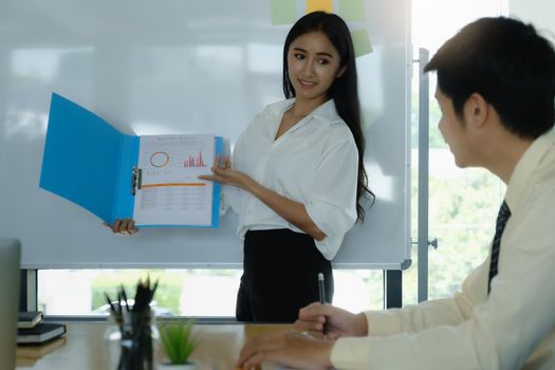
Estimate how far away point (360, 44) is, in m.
2.965
